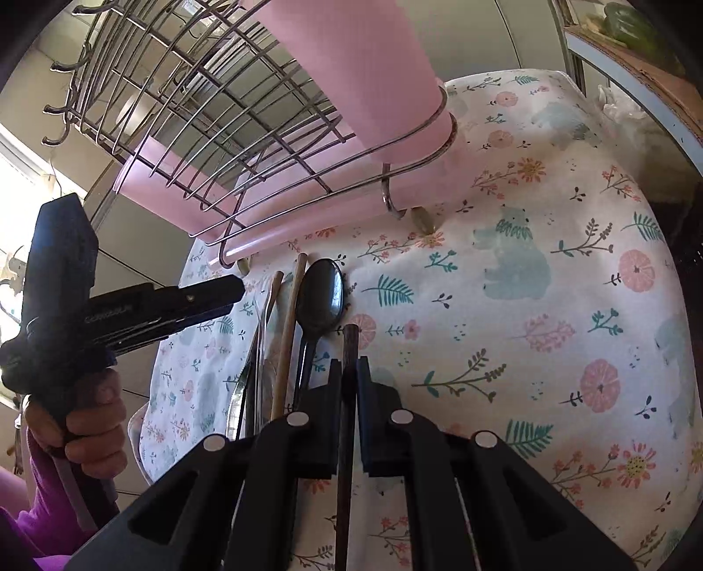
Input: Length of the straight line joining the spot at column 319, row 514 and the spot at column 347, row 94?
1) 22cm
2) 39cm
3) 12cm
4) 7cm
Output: 1
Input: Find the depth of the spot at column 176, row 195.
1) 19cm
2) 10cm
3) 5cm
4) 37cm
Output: 1
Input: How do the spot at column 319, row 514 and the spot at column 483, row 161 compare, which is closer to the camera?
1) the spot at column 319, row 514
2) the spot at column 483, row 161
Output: 1
